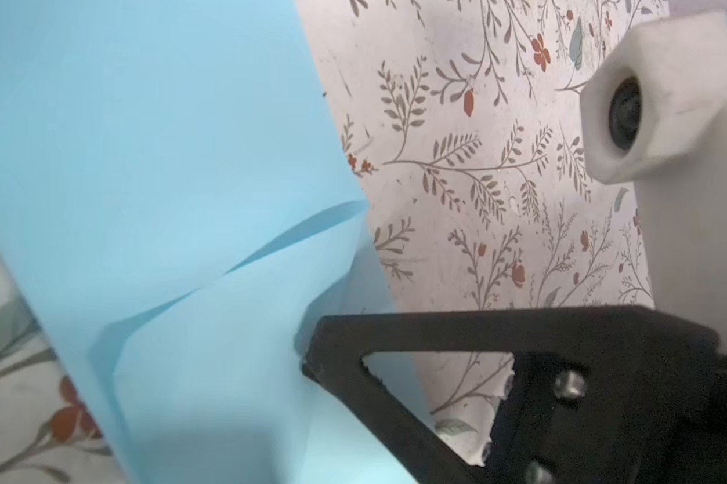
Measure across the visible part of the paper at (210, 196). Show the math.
True span ≈ 9.5 cm
Edge pixels: (28, 300), (333, 127)
Span in pixels = √((333 − 28)² + (300 − 127)²) = 351 px
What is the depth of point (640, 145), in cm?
9.9
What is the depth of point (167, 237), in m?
0.10
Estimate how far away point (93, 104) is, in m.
0.09
